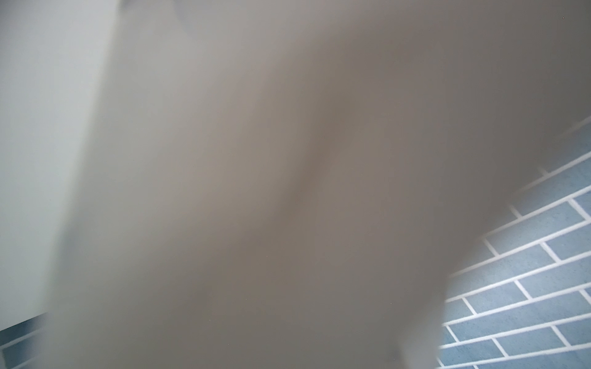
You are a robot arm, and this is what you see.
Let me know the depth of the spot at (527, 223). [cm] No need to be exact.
36 cm
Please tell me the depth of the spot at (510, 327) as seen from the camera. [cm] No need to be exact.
42 cm
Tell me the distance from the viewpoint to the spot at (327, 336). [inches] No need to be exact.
4 in
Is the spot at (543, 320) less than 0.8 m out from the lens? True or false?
True
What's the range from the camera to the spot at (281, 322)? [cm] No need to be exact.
11 cm
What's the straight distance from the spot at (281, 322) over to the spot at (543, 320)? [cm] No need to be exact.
58 cm
